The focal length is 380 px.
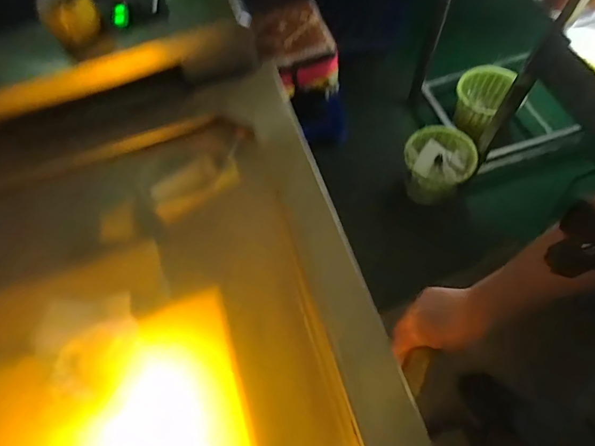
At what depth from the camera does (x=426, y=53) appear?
5.392 ft

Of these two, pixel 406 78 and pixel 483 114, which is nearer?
pixel 483 114

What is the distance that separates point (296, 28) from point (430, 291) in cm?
105.9

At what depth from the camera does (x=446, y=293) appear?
0.522m

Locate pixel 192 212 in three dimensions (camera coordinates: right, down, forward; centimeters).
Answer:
(-21.1, -2.2, 74.5)

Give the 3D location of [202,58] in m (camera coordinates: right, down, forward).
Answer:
(-0.169, -0.293, 0.660)

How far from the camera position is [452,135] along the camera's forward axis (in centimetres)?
141.5

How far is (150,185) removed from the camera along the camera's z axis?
758 mm

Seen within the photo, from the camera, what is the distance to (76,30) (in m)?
0.588

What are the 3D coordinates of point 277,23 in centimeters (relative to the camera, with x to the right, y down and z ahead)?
(-6.9, -66.7, 124.7)

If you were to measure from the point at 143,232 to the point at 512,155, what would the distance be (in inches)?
54.63

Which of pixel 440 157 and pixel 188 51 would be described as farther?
pixel 440 157

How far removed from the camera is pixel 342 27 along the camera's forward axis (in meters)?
1.705

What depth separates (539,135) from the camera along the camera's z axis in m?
1.511

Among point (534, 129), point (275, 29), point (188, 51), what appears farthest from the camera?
point (534, 129)

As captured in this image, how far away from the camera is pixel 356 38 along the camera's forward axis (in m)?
1.715

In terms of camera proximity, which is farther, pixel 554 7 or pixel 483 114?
pixel 483 114

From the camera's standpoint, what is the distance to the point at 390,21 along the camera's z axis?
1.578 m

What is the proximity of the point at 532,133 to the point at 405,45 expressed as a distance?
63.6 centimetres

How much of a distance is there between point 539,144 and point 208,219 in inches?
53.77

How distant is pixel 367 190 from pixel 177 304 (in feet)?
4.063

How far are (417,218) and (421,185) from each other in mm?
380

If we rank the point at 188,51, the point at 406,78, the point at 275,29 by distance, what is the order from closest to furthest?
1. the point at 188,51
2. the point at 275,29
3. the point at 406,78
